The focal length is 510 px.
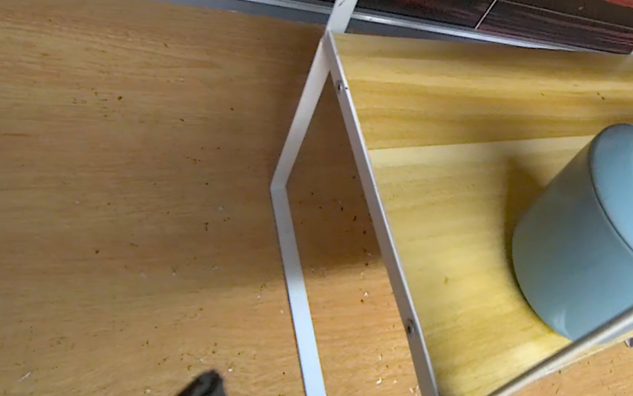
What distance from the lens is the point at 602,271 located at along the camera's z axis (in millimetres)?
194

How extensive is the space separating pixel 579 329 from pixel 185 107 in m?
0.341

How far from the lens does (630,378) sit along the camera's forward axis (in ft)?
1.389

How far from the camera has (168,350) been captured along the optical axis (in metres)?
0.367

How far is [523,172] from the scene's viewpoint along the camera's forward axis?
0.284 m

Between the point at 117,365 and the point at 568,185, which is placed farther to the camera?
the point at 117,365

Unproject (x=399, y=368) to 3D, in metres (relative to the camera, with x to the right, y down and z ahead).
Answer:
(0.063, 0.112, 0.388)

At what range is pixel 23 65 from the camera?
0.440m

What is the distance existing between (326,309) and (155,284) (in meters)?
0.110

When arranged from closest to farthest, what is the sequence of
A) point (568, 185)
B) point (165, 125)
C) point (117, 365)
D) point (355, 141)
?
1. point (568, 185)
2. point (355, 141)
3. point (117, 365)
4. point (165, 125)

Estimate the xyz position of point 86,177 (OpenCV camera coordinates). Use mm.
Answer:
(-145, -18, 409)

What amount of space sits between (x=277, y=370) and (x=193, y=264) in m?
0.087

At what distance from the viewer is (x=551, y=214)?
0.215m

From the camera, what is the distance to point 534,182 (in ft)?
0.927

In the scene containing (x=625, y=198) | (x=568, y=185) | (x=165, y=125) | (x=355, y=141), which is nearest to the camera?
(x=625, y=198)

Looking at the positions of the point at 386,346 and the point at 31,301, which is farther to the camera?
the point at 386,346

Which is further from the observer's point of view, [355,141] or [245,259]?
[245,259]

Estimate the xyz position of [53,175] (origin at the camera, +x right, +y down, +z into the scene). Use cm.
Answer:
(-16.3, -1.9, 40.5)

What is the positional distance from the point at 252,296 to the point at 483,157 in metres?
0.189

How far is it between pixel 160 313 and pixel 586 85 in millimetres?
324

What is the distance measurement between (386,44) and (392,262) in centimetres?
13.4

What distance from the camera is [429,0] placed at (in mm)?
557

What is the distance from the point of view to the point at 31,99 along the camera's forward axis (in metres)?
0.429
